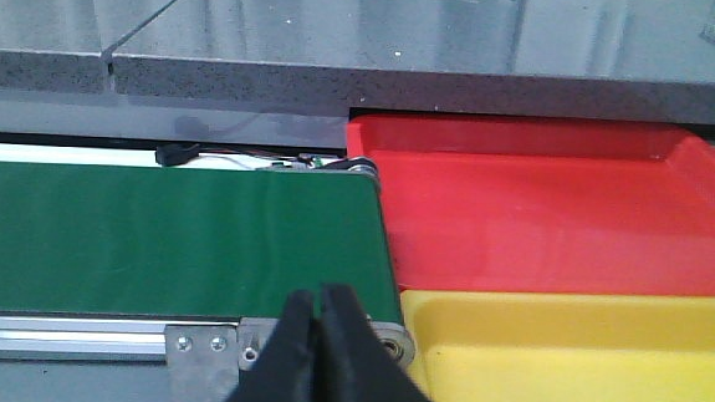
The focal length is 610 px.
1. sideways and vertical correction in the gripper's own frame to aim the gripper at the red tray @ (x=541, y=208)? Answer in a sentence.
It's 18 centimetres to the right and 14 centimetres down in the gripper's frame.
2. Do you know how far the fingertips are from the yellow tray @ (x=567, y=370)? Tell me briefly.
Close to 29 centimetres.
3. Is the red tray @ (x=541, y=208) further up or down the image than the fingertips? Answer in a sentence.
In the image, the red tray @ (x=541, y=208) appears further up.
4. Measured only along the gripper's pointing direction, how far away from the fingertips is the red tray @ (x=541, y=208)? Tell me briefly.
Close to 37 centimetres.
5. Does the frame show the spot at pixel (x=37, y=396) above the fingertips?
No.
